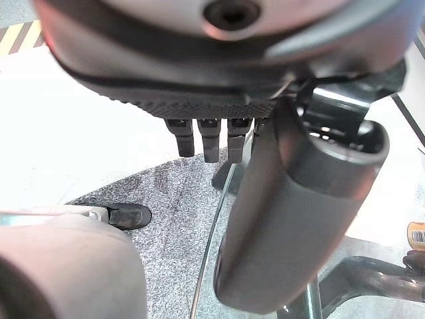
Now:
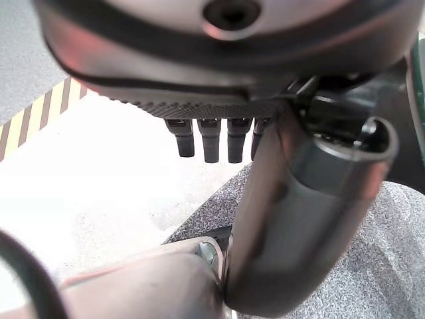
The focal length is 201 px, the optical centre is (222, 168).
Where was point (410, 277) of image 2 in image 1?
hidden
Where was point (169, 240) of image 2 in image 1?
[76, 201]
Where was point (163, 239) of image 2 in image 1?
[70, 198]
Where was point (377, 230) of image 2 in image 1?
hidden
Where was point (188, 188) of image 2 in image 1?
[109, 163]
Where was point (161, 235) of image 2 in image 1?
[69, 195]
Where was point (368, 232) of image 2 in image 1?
hidden
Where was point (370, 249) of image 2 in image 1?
hidden
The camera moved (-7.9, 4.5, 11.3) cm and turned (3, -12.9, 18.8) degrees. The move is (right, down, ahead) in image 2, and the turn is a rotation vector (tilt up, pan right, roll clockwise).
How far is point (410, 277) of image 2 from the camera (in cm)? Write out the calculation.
Same point in image 1: hidden, so can't triangulate
Depth by eye ≈ 47.2 cm
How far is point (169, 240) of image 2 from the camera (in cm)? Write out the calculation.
Same point in image 1: (76, 201)
Lens distortion: small
Corrected for the turn = (76, 201) rotated by (-3, 12.9, -18.8) degrees = (151, 241)
Parallax in x = 151 - 169 = -18 px
Pixels from centre = 151 - 222 = -71 px
Depth = (focal length · move right - pixels from centre · move ahead) / parallax = (201 · (-7.9) - (-71) · 11.3) / (-18) = (-1587.9 - (-802.3)) / (-18) = -785.6 / (-18) = 43.6 cm
